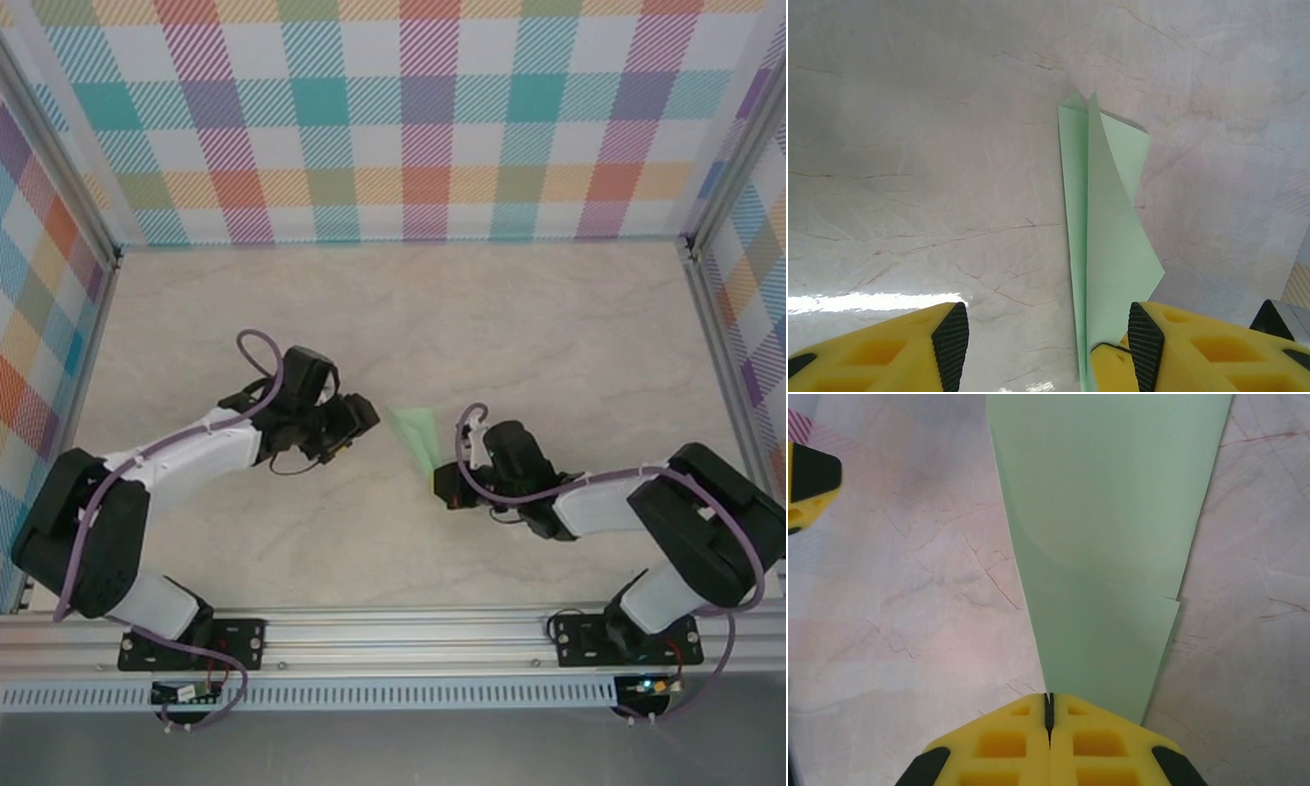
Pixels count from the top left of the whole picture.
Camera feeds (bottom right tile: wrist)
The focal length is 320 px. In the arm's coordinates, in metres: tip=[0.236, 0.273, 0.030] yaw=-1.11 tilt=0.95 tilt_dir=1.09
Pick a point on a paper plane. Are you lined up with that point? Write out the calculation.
Paper plane: at (1106, 558)
Going straight down, the gripper lands at: (1088, 706)
Gap right in the image ≈ 0.010 m
Gap up in the image ≈ 0.051 m
Image right, in the arm's axes = (cos(yaw), sin(yaw)) = (cos(-1.11), sin(-1.11)) = (0.445, -0.896)
Image up, in the arm's axes = (-sin(yaw), cos(yaw)) = (0.896, 0.445)
Move = gap right × image right + gap up × image up = 0.010 × (0.445, -0.896) + 0.051 × (0.896, 0.445) = (0.050, 0.014) m
Target = tip + move = (0.236, 0.273) + (0.050, 0.014) = (0.286, 0.287) m
Distance to move = √(0.050² + 0.014²) = 0.052 m
Lined up (within 0.02 m)? 0.052 ≥ 0.02, so no
